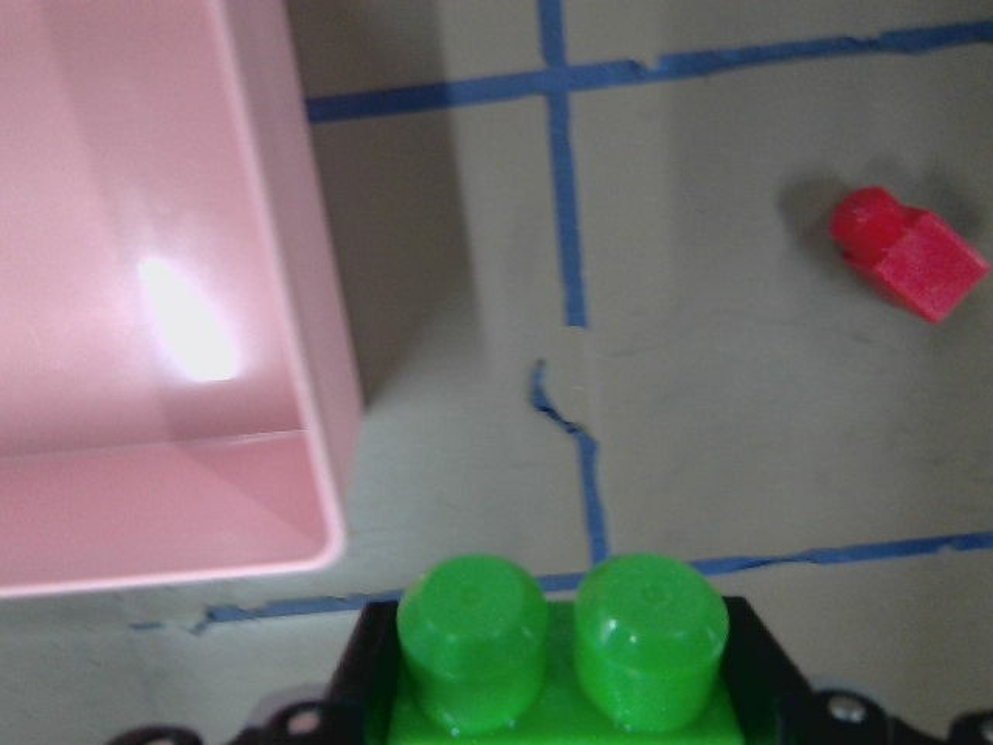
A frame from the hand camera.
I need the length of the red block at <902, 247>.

6.2 centimeters

